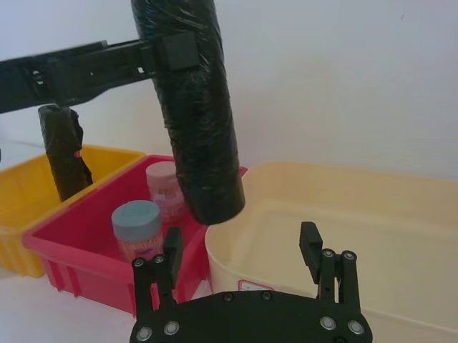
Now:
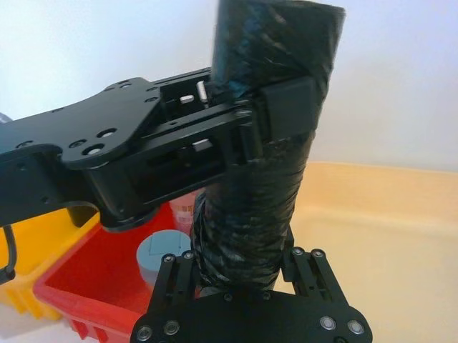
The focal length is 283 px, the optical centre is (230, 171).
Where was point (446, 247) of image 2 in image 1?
[389, 240]
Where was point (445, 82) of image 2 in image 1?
[389, 98]
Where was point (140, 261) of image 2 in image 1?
[114, 220]
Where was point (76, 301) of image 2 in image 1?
[56, 248]
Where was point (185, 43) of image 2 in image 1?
hidden
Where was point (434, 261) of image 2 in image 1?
[376, 250]
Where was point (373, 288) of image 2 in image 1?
hidden
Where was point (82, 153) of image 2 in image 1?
moved
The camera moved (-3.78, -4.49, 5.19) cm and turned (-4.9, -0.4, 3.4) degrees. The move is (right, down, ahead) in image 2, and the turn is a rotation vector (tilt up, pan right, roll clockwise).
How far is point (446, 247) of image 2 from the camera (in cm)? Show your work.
Same point in image 1: (389, 240)
Lens distortion: small
With the camera's turn undone = (389, 240) rotated by (4.9, 0.4, -3.4) degrees = (392, 206)
Disparity in x = 392 - 446 = -54 px
Pixels from centre = 392 - 230 = 162 px
Depth = (focal length * move right - pixels from centre * move ahead) / disparity = (283 * (-3.78) - 162 * 5.19) / (-54) = (-1069.74 - 840.78) / (-54) = -1910.52 / (-54) = 35.4 cm
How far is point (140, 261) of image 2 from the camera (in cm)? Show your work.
Same point in image 1: (114, 220)
Lens distortion: small
With the camera's turn undone = (114, 220) rotated by (4.9, 0.4, -3.4) degrees = (120, 202)
Disparity in y = 202 - 261 = -59 px
Pixels from centre = 202 - 171 = 31 px
Depth = (focal length * move down - pixels from centre * move ahead) / disparity = (283 * (-4.49) - 31 * 5.19) / (-59) = (-1270.67 - 160.89) / (-59) = -1431.56 / (-59) = 24.3 cm
